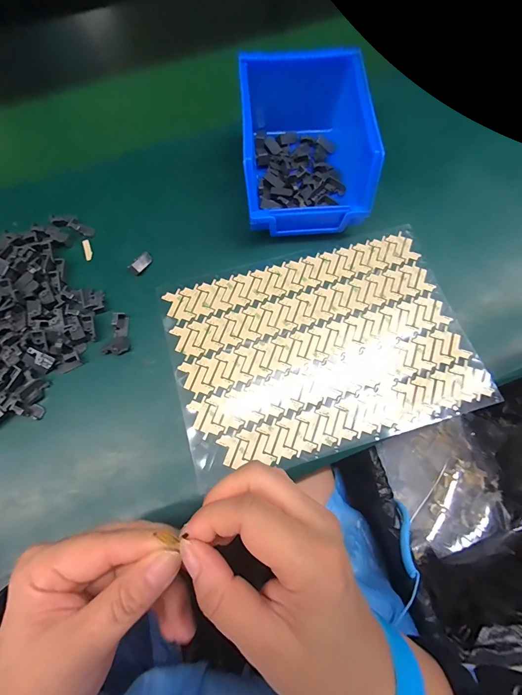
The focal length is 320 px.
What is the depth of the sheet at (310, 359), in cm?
27.6
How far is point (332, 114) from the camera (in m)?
0.25
